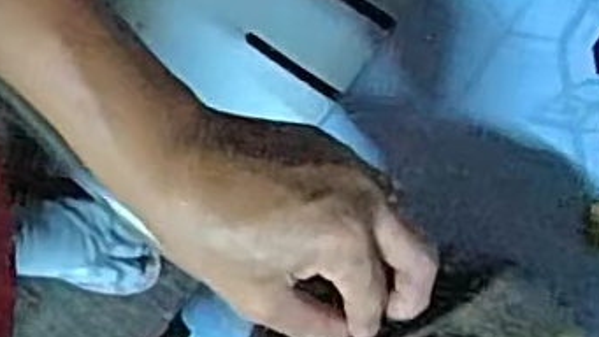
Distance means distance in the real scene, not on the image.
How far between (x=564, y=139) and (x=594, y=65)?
0.045 m

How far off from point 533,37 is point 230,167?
9.36 inches

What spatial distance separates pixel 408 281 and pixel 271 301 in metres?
0.059

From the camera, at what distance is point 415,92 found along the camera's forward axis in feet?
1.839

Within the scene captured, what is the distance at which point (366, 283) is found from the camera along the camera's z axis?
41.7cm

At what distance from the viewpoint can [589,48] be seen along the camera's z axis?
577 millimetres

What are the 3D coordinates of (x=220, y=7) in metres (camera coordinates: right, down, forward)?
(-0.068, -0.137, 0.907)

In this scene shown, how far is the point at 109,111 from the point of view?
1.273 feet

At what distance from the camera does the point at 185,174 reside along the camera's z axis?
0.400 metres

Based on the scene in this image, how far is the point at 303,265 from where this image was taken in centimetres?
41.0

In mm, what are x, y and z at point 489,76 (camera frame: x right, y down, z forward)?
(98, -48, 567)

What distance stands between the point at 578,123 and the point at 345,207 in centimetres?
21.2

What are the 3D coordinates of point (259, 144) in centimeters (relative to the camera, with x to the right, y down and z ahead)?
(-1.6, -0.9, 41.9)

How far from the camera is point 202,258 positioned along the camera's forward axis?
0.415 m

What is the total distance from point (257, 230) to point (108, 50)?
0.088m

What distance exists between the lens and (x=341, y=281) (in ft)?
1.362

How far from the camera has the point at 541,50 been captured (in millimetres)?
574

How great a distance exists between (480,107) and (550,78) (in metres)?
0.042
